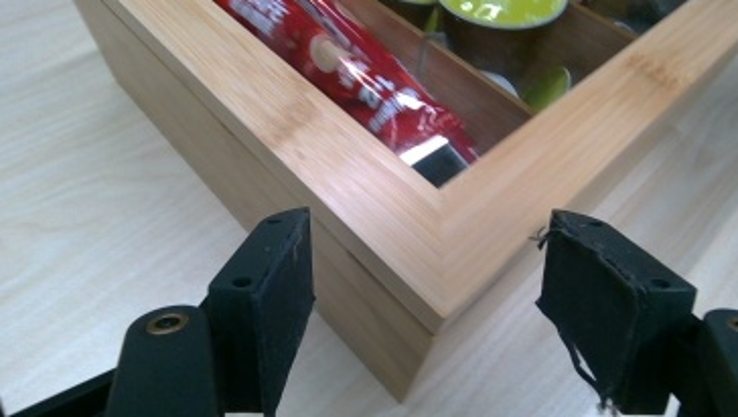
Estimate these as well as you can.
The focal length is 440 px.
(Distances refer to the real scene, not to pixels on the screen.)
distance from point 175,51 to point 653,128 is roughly 15.3 cm
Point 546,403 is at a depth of 16.1 cm.
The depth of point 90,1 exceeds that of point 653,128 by 4.6 cm.
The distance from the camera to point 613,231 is 8.4 cm.
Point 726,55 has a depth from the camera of 15.6 cm.
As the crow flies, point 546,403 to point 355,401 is 7.2 cm.
